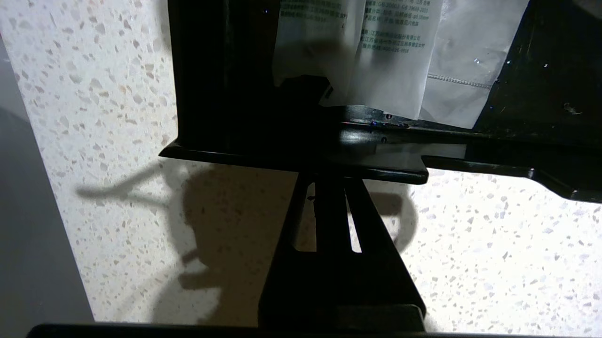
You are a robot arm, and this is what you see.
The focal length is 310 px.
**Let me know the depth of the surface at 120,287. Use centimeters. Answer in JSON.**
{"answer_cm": 20.2}

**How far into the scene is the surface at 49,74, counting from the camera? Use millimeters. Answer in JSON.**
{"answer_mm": 145}

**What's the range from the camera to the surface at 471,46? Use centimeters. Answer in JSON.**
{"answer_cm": 11.9}

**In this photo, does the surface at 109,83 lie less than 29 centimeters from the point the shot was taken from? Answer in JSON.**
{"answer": true}

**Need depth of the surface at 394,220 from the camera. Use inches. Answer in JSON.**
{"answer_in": 6.6}

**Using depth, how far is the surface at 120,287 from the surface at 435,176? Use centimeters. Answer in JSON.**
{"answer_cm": 20.9}

